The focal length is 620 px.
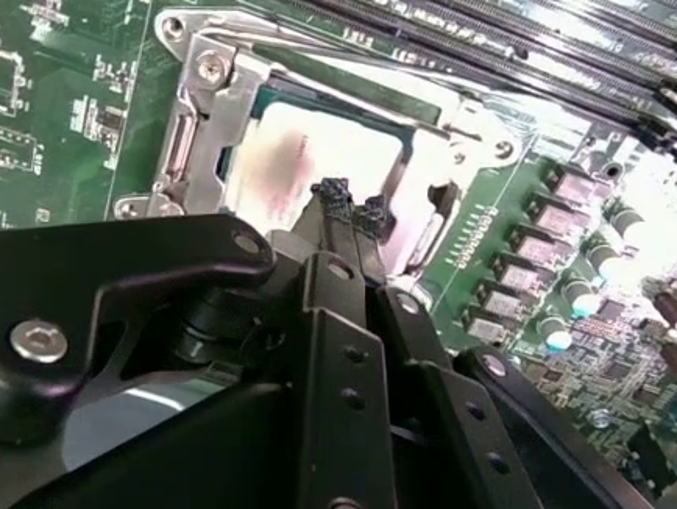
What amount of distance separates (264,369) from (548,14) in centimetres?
11.3

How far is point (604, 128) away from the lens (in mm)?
172

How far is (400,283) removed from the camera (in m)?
0.189

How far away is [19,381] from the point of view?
0.063m

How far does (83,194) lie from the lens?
0.589 feet

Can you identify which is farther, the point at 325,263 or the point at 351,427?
the point at 325,263

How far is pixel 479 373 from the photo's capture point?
11.6cm

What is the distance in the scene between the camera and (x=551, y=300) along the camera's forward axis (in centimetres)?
20.1

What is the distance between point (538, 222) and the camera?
0.179m

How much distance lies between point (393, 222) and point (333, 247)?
36 millimetres

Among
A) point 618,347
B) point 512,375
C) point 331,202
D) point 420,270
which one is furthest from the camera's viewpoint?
point 618,347

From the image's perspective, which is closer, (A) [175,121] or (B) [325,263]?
(B) [325,263]

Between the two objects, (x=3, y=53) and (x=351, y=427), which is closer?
(x=351, y=427)

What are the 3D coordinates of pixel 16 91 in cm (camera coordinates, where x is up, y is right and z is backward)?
(4.5, -8.8, -16.4)

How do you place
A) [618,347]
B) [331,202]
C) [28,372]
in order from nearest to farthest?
[28,372], [331,202], [618,347]

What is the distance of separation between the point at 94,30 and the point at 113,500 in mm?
133

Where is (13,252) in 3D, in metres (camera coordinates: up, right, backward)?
(0.000, -0.043, -0.079)

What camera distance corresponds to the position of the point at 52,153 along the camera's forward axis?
0.173 meters

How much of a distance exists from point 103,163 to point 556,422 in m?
0.135

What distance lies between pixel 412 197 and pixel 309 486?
11.4 cm

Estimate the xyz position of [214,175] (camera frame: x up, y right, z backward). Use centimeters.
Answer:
(2.2, -3.4, -17.0)

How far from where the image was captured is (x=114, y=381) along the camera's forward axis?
0.308ft

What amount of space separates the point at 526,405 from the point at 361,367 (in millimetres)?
39
